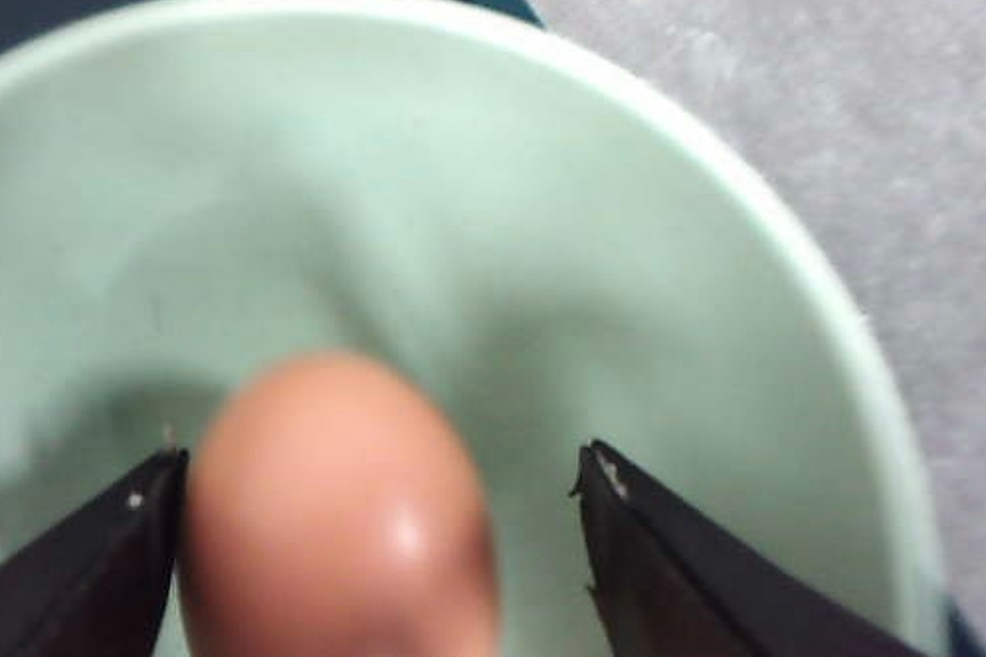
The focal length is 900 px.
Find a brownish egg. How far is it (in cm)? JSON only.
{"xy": [337, 574], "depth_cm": 9.8}
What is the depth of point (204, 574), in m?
0.105
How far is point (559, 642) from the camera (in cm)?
14.2
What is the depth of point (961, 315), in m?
0.179
